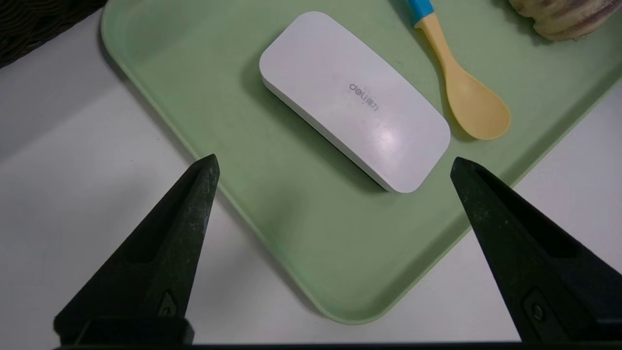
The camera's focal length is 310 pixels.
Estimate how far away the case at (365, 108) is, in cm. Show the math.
Real size ≈ 12.9 cm
Edges: (280, 34), (433, 167)
Size in pixels = √((433 - 280)² + (167 - 34)²) = 203 px
Distance = focal length × real size / size in pixels = 310 × 12.9 / 203 = 19.7 cm
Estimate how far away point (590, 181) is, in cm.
24.9
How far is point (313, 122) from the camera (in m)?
0.195
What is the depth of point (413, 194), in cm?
22.4
